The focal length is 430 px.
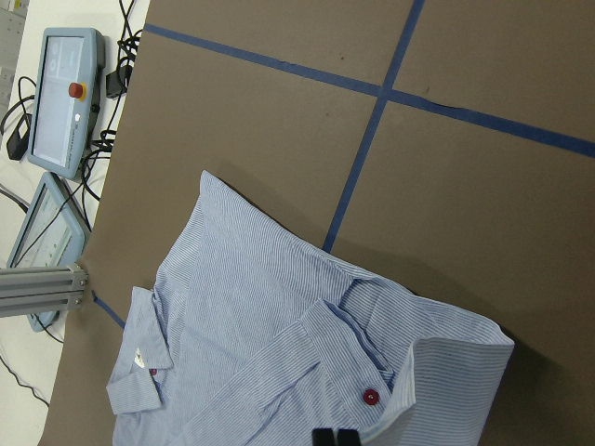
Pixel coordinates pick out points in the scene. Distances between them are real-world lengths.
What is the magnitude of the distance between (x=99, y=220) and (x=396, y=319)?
1.616 feet

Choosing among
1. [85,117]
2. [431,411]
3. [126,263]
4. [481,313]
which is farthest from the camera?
[85,117]

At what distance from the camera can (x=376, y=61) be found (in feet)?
1.29

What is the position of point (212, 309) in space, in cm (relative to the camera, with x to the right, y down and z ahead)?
(-10.1, 10.3, 50.1)

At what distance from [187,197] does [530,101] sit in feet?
1.27

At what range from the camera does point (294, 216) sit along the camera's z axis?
0.44 m

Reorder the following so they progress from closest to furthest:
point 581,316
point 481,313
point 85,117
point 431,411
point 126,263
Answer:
point 431,411
point 581,316
point 481,313
point 126,263
point 85,117

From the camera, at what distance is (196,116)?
53.6 centimetres

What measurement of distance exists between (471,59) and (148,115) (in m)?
0.43

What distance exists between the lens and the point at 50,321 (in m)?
0.92

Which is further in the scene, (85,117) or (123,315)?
(85,117)

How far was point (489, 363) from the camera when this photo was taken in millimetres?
268

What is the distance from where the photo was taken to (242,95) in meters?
0.49

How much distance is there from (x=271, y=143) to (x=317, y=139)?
2.35 inches

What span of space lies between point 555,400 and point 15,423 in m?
1.22

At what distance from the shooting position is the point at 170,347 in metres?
0.54

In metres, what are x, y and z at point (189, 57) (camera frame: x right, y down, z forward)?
(-0.140, -0.210, 0.548)

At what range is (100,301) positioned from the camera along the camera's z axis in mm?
649

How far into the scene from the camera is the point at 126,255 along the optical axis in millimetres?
613

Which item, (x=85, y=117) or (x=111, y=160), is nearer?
(x=111, y=160)

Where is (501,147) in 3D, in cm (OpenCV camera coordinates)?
(15.6, -5.7, 33.0)

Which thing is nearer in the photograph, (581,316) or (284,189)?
(581,316)

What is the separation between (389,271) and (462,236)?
70 millimetres
